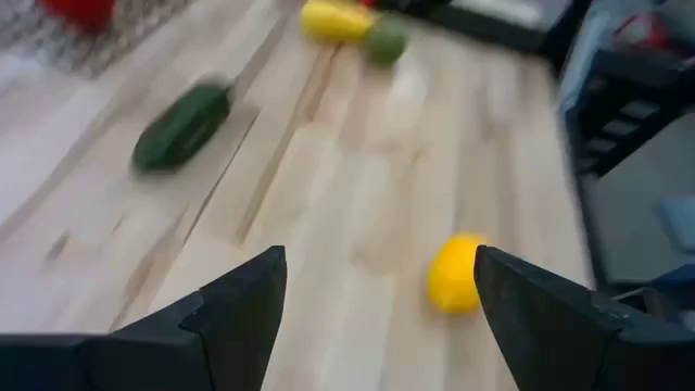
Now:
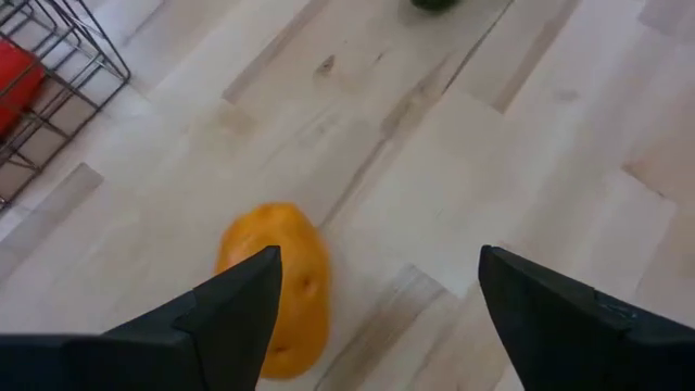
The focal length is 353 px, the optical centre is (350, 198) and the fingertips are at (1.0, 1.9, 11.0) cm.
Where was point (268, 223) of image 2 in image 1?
out of view
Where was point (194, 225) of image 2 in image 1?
out of view
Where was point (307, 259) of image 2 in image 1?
out of view
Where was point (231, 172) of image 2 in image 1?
out of view
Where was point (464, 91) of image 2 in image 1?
[205, 234]
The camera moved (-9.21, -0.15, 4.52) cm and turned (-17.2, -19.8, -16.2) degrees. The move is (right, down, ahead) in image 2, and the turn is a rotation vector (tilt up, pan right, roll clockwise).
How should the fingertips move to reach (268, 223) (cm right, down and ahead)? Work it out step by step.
Match in image 1: out of view, so can't triangulate
Depth ~ 18.5 cm
Right of the camera = (x - centre x) * depth / focal length = (268 - 350) * 18.5 / 353 = -4.3 cm
Down from the camera = (y - centre y) * depth / focal length = (223 - 198) * 18.5 / 353 = 1.3 cm
Offset = (right, down, depth) - fingertips = (-4.3, 1.3, 18.5) - (1.0, 1.9, 11.0) = (-5.3, -0.6, 7.5) cm
Is that point where the fingertips would close? no
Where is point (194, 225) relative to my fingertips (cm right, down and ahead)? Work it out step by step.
Match in image 1: out of view, so can't triangulate
Depth ~ 23.5 cm
Right of the camera = (x - centre x) * depth / focal length = (194 - 350) * 23.5 / 353 = -10.4 cm
Down from the camera = (y - centre y) * depth / focal length = (225 - 198) * 23.5 / 353 = 1.8 cm
Offset = (right, down, depth) - fingertips = (-10.4, 1.8, 23.5) - (1.0, 1.9, 11.0) = (-11.4, -0.1, 12.5) cm
Is that point where the fingertips would close? no
